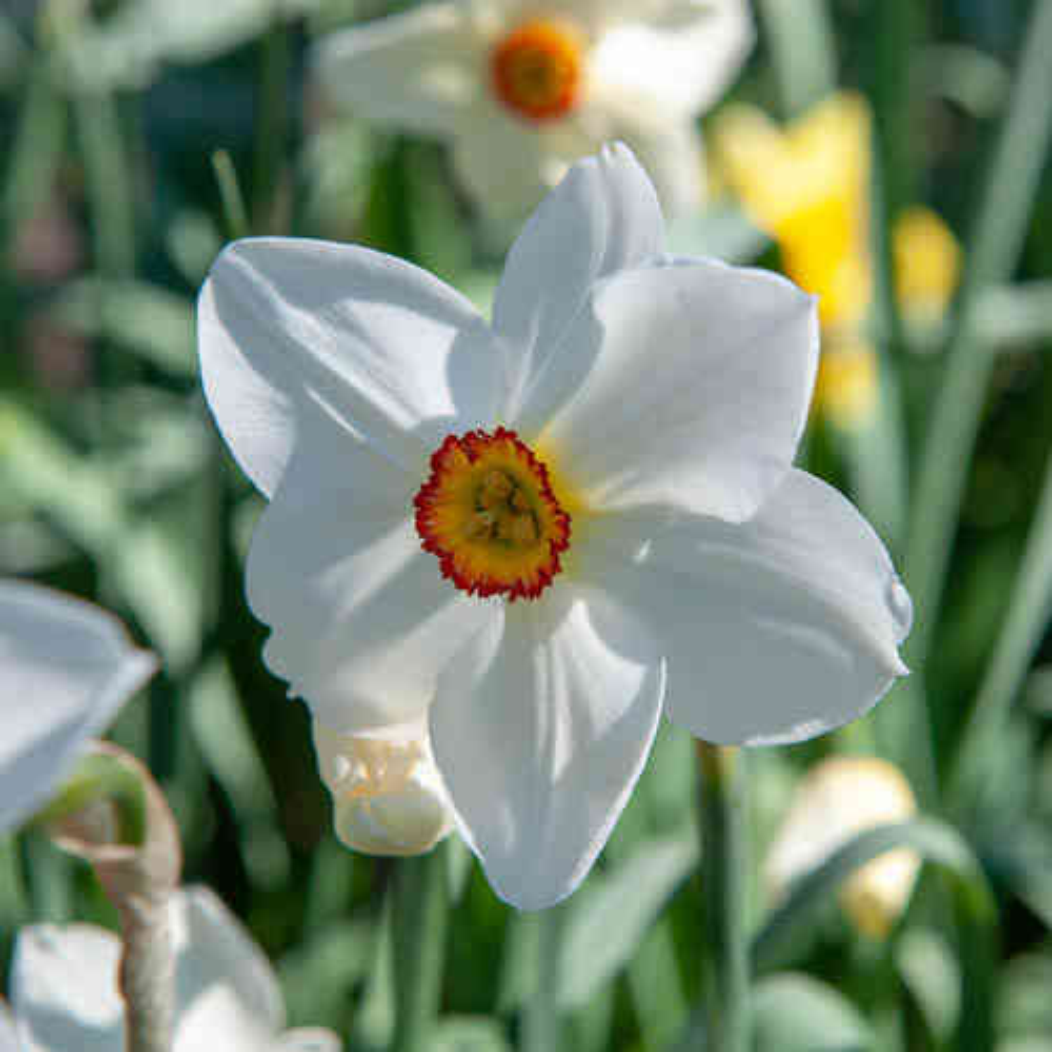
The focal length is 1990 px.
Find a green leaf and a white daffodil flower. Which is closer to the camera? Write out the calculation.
Green leaf: pixel (857, 857), depth: about 22.1 cm
White daffodil flower: pixel (545, 512), depth: about 19.6 cm
Depths: 19.6 < 22.1
Answer: white daffodil flower
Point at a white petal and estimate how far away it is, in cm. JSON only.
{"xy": [545, 737], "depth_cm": 19.0}
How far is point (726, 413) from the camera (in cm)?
18.1
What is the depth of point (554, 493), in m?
0.195
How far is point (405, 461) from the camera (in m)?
0.192
